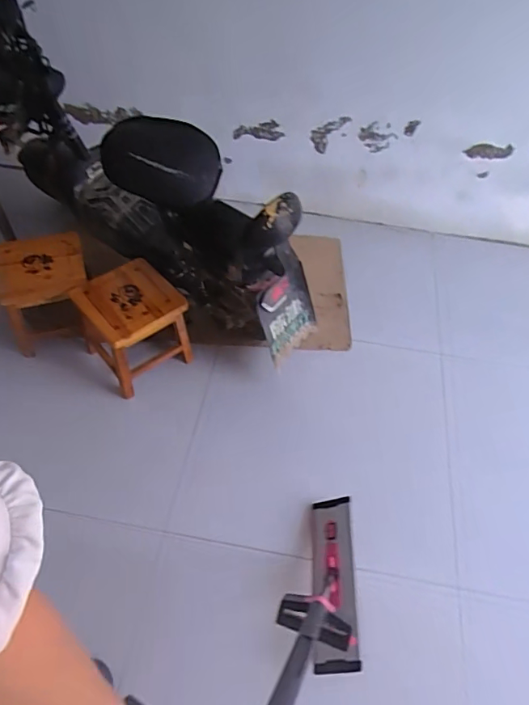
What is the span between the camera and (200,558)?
124.4 centimetres

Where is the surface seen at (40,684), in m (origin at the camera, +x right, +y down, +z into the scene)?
(-0.168, 0.249, 0.361)

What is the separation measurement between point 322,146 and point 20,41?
3.492 ft

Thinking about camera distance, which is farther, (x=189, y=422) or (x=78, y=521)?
(x=189, y=422)

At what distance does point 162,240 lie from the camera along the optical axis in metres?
1.570

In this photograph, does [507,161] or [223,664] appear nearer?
[223,664]

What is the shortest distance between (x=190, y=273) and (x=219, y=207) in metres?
0.314

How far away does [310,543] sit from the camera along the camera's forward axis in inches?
51.23

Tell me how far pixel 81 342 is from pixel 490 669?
1.580 meters

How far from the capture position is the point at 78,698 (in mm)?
366

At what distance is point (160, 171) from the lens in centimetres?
117.8

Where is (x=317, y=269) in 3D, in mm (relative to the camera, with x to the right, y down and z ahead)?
(218, -341, 1977)

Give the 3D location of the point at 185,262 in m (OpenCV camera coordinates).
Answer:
(-0.246, -0.282, 1.501)

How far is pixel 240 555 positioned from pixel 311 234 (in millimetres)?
1357

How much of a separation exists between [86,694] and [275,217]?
2.953ft

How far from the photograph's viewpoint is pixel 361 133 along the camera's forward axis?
1.824 m

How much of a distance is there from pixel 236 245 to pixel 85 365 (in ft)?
2.435

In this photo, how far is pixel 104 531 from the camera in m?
1.275

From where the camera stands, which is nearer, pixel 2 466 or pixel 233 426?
pixel 2 466

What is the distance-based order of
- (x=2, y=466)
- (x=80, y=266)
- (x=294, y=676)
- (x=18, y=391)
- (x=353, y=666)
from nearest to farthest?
(x=2, y=466)
(x=294, y=676)
(x=353, y=666)
(x=80, y=266)
(x=18, y=391)

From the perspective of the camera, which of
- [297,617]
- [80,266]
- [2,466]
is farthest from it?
[80,266]

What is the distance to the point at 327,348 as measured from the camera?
1.730 metres

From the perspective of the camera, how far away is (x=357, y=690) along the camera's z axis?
4.364 ft
